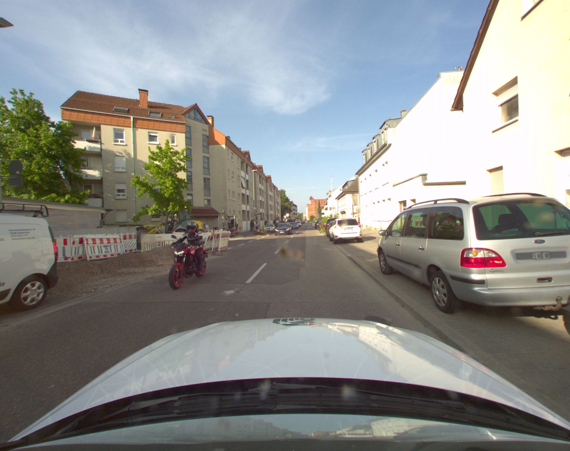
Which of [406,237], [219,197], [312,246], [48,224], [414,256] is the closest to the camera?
[414,256]

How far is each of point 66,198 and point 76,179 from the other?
409 cm

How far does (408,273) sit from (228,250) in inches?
434

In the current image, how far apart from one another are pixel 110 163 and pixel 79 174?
3493mm

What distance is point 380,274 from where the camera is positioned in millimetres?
6740

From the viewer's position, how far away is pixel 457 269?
350cm

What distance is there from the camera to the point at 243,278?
23.5 ft

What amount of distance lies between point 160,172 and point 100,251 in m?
13.0

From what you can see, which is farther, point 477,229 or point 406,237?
point 406,237

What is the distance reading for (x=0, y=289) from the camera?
444 cm

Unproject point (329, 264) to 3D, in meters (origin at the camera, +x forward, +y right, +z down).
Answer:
(9.05, 1.57, 1.34)

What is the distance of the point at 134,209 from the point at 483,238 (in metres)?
30.3

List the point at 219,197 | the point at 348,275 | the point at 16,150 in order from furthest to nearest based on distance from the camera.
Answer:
the point at 219,197 > the point at 16,150 > the point at 348,275

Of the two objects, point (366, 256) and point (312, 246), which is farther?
point (312, 246)

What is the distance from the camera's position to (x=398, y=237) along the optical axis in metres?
5.53

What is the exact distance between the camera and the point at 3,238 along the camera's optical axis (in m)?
4.56

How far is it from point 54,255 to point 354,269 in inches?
292

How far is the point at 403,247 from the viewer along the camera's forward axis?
16.9 feet

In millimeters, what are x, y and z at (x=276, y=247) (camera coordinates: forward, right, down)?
(15395, -477, 1295)

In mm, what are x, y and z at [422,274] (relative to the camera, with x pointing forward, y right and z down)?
(4556, 2453, 862)

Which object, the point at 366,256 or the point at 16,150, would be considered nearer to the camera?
the point at 366,256

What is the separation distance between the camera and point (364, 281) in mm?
6543

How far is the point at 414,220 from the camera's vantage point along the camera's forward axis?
4.86 meters
